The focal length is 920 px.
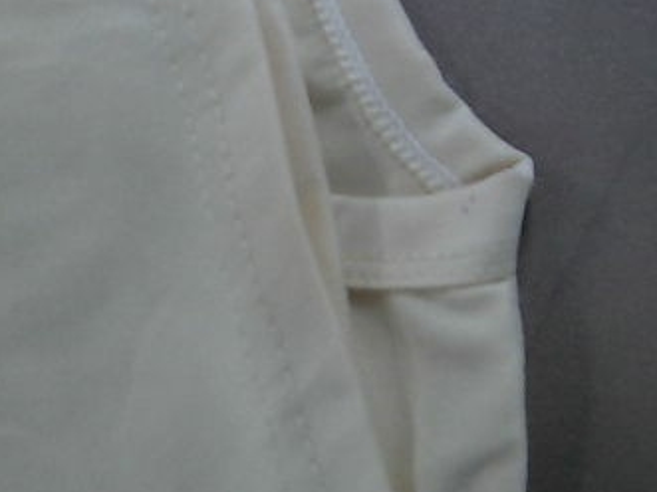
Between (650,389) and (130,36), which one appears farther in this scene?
(130,36)

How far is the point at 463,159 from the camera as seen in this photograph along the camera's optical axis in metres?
0.167

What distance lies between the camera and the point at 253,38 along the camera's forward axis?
17.2cm

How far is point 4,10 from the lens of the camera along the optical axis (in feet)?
0.597

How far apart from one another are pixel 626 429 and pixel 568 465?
12 millimetres

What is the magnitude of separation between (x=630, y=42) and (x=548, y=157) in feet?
0.091

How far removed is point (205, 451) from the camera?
16.4 centimetres

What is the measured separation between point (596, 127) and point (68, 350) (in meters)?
0.104

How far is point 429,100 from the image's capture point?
0.559ft

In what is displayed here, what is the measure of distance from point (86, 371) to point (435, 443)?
63mm

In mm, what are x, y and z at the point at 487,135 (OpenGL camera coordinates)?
(29, 20, -168)

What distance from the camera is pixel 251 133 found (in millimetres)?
171

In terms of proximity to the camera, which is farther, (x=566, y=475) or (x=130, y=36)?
(x=130, y=36)

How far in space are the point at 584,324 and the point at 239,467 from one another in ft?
0.215

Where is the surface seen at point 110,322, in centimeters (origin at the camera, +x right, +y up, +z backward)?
(-3.9, -1.4, -17.0)

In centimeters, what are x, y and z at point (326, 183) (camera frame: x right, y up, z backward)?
(0.0, 1.2, -17.1)

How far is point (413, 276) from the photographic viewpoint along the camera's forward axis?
0.530 ft

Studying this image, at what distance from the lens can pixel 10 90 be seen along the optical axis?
0.179m

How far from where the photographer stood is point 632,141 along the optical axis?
16.6 cm

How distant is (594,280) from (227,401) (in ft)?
0.226
